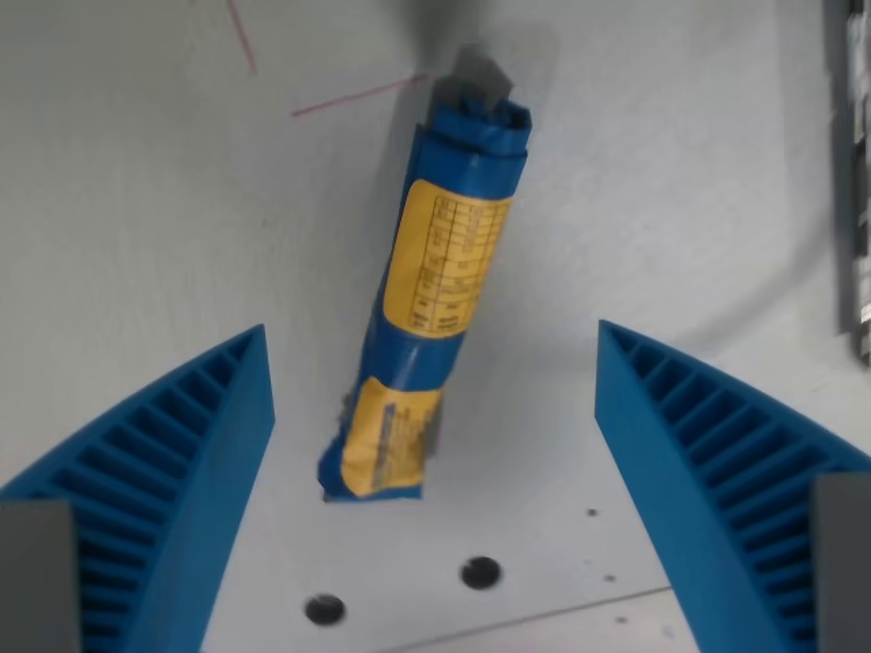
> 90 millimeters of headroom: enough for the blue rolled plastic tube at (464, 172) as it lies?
yes
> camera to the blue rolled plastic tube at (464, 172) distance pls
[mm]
239 millimeters
